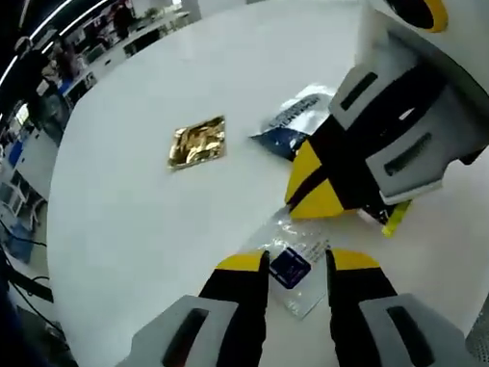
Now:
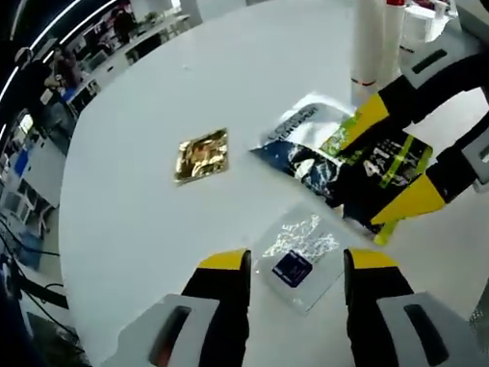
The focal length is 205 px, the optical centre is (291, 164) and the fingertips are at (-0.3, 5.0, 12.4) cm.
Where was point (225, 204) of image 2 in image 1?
[221, 192]
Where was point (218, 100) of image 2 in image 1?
[217, 89]
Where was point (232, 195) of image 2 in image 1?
[229, 182]
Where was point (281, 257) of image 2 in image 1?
[277, 255]
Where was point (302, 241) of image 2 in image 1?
[301, 237]
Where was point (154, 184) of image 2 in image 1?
[147, 171]
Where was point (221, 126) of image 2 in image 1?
[219, 114]
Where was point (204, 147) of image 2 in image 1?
[200, 133]
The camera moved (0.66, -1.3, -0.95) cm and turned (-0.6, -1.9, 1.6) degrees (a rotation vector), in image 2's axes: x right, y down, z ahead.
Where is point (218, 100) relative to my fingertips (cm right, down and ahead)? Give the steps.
In image 1: (217, 89)
Lens distortion: too large to triangulate
Estimated depth ≈ 27.4 cm
Right of the camera ≈ -10.6 cm
Down from the camera ≈ -9.3 cm
From the fingertips = (right, down, depth) - fingertips = (-10.6, -9.3, 27.4) - (-0.3, 5.0, 12.4) = (-10.3, -14.3, 15.0) cm
Between the fingers? no
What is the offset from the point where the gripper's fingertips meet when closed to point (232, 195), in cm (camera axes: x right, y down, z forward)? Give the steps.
In image 1: (229, 182)
Lens distortion: small
Corrected for the turn = (229, 182) rotated by (0.6, 1.9, -1.6) degrees = (237, 181)
Disparity in y = 181 - 195 = -14 px
Pixels from centre = 181 - 164 = 17 px
Depth = (focal length · move down - pixels from centre · move ahead) / disparity = (205 · (-1.3) - 17 · (-0.95)) / (-14) = (-266.5 - (-16.15)) / (-14) = -250.35 / (-14) = 17.9 cm
Right of the camera ≈ -5.4 cm
Down from the camera ≈ 2.8 cm
From the fingertips = (right, down, depth) - fingertips = (-5.4, 2.8, 17.9) - (-0.3, 5.0, 12.4) = (-5.1, -2.2, 5.5) cm
Between the fingers? no
